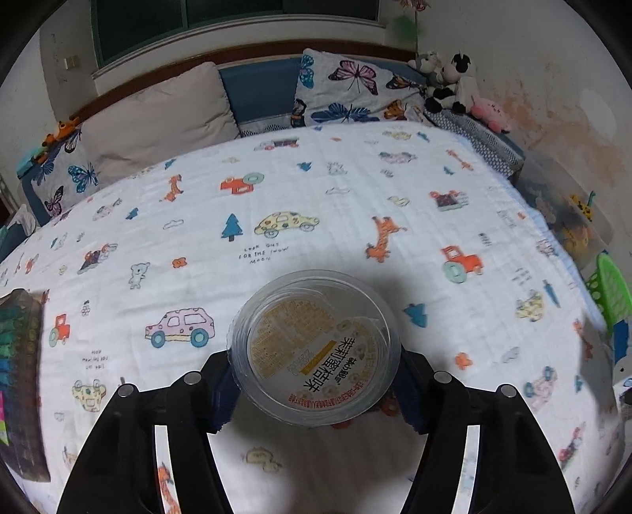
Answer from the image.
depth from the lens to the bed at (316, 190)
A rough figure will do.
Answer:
about 9 in
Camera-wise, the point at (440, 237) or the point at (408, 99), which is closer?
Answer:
the point at (440, 237)
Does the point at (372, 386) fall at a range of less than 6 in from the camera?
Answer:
yes
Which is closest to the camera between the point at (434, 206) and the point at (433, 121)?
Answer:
the point at (434, 206)
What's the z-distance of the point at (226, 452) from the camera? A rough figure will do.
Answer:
about 4 in
